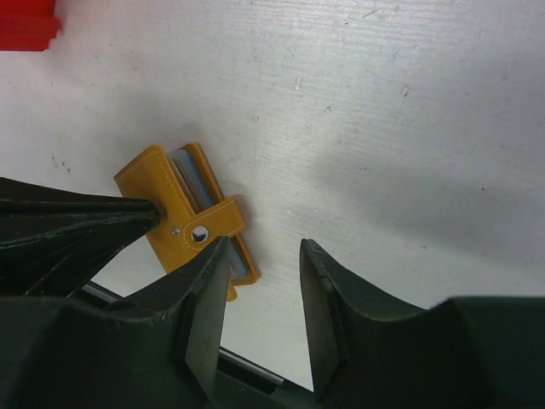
pixel (x=291, y=335) → pixel (x=467, y=274) length (mm) = 125
pixel (x=272, y=187) → pixel (x=364, y=262) length (mm) = 71
pixel (x=146, y=325) → pixel (x=31, y=132) length (mm) = 311
range to pixel (x=146, y=325) (mm) = 49
more distant of pixel (x=137, y=107) / pixel (x=31, y=132) = pixel (x=31, y=132)
depth of pixel (x=364, y=262) (mm) = 197
deeper of pixel (x=291, y=335) and pixel (x=272, y=187) = pixel (x=291, y=335)
